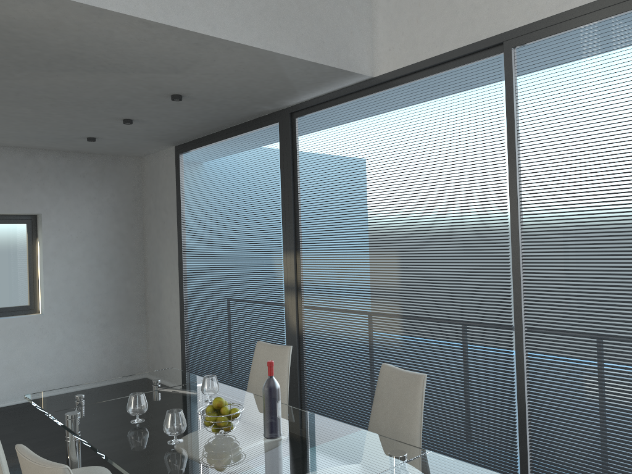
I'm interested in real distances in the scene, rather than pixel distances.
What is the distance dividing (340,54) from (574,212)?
177 centimetres

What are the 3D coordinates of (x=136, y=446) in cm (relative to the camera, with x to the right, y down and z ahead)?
(-76, 88, 230)

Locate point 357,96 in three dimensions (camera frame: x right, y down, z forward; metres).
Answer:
(0.30, -1.01, 3.94)

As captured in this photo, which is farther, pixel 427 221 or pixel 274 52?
pixel 427 221

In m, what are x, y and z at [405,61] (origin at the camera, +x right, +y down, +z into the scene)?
(0.58, -1.14, 3.56)

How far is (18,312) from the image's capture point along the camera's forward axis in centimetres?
596

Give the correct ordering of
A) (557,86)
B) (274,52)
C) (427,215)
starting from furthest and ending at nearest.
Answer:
(427,215)
(274,52)
(557,86)

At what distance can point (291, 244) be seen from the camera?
14.8ft

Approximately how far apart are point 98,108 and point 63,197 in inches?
85.3

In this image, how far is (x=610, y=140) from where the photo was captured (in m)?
2.62

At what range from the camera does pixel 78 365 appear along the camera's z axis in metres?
6.16

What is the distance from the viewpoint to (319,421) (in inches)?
100

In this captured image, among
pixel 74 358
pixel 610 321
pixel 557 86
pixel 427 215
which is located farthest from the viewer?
pixel 74 358

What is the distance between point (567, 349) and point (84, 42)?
9.92ft

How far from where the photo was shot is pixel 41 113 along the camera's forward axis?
14.5 feet

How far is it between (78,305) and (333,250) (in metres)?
3.54

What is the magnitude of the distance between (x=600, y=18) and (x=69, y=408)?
3334 millimetres

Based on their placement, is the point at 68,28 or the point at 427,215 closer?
the point at 68,28

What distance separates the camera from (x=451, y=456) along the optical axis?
3.34 meters

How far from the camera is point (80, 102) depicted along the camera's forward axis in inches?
164

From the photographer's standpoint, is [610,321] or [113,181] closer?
[610,321]

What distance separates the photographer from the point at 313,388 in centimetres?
431

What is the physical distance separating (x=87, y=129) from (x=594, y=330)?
4.46m
